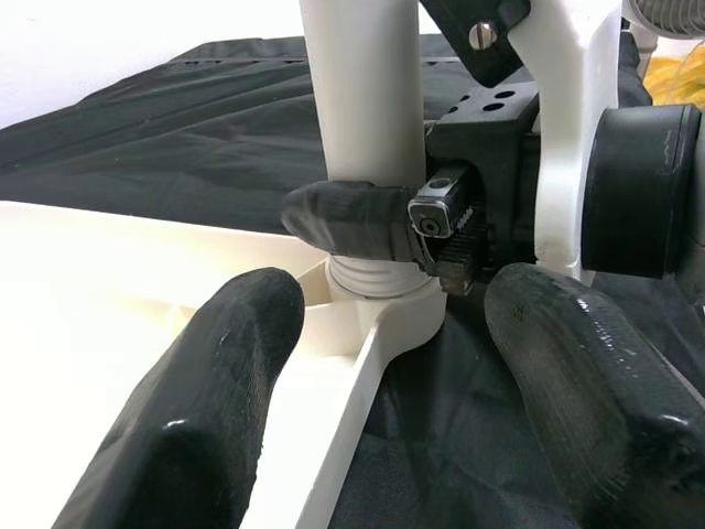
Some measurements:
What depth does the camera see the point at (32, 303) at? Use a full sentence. Seen from the camera, the point at (32, 303) lies at a depth of 24 centimeters.
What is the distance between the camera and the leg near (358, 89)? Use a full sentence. The z-distance from the camera to the leg near (358, 89) is 14 centimeters.
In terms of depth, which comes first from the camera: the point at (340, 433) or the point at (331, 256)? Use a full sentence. From the camera's viewpoint, the closer of the point at (340, 433) and the point at (331, 256) is the point at (340, 433).
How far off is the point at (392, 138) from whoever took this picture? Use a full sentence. From the lens, the point at (392, 138) is about 15 centimeters away.
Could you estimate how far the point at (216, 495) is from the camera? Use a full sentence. Measured from the camera, the point at (216, 495) is 6 centimeters away.
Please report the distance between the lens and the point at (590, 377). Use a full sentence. The camera's distance to the point at (590, 377) comes out to 6 centimeters.
